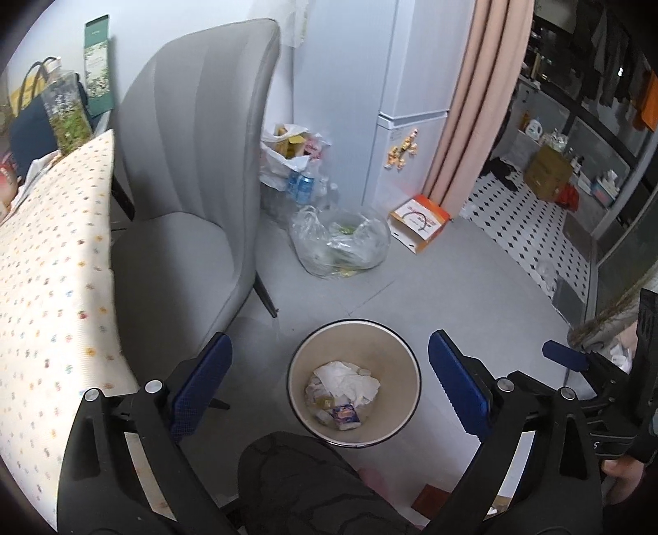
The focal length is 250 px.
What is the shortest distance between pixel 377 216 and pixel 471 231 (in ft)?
2.461

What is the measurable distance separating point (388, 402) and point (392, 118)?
0.794 m

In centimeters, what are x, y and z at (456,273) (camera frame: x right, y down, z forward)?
(59.8, 4.9, 108.1)

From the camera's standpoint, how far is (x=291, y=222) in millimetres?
914

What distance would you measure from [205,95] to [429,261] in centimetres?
107.3

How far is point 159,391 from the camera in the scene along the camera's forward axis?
0.061 meters

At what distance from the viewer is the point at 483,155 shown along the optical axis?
0.887 meters

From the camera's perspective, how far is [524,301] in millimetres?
1009

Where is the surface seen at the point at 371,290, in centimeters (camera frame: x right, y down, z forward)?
(17.1, 10.7, 100.1)

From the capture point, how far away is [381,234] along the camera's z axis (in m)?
0.832

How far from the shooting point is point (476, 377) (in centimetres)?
7.0

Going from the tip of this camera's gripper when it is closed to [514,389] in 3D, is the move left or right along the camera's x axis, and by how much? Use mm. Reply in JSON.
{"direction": "right", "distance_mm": 62}

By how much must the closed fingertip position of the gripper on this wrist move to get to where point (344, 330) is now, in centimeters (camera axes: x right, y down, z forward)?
(3.0, 9.8, 36.0)

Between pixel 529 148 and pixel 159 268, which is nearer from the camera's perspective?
pixel 159 268

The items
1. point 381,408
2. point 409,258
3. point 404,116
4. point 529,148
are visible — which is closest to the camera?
point 381,408

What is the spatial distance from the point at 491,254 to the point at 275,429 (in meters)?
1.308

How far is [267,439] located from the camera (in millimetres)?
304

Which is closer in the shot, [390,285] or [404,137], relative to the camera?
[404,137]

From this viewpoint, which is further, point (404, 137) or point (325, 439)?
point (404, 137)

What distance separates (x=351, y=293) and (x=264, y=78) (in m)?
0.821

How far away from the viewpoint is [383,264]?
1080 mm

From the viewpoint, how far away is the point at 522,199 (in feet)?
5.164

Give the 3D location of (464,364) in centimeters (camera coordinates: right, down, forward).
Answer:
(5.0, 3.7, 7.8)

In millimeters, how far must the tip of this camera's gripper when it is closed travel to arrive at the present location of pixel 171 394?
85

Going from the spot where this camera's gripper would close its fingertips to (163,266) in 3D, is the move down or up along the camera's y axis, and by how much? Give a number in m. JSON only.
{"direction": "up", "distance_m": 0.029}

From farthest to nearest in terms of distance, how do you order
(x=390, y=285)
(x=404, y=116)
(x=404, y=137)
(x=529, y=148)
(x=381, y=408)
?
(x=529, y=148) > (x=390, y=285) > (x=404, y=137) > (x=404, y=116) > (x=381, y=408)

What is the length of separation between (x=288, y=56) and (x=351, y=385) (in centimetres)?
119.9
